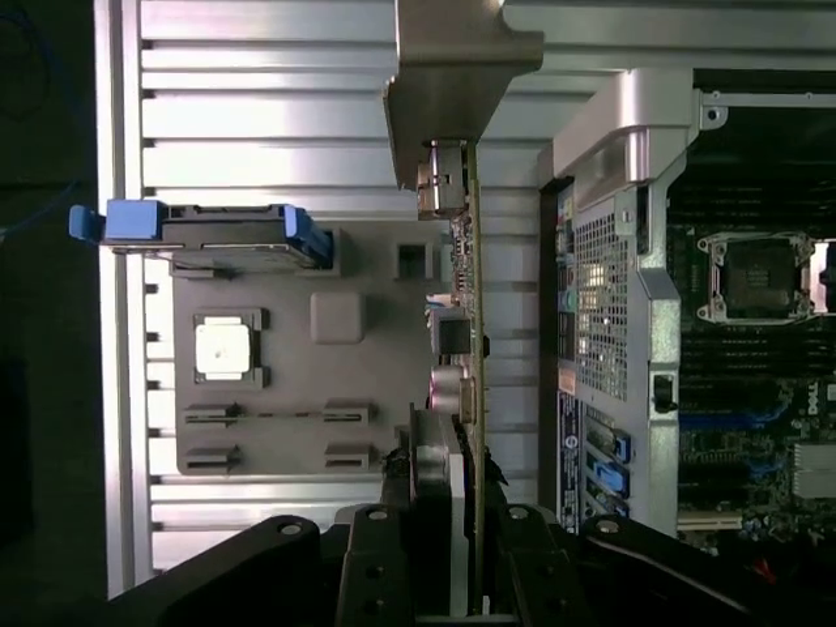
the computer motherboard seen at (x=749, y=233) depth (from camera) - 41 cm
